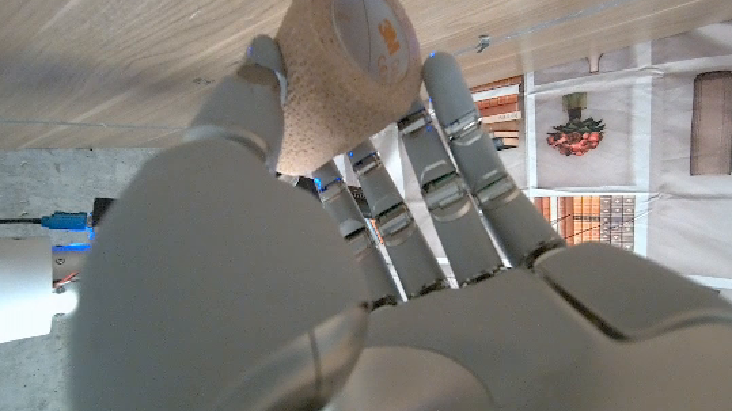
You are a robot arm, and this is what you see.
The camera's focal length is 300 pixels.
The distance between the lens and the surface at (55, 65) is 310 millimeters.
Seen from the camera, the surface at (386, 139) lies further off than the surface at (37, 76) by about 497 millimeters.
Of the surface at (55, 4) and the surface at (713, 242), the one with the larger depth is the surface at (713, 242).
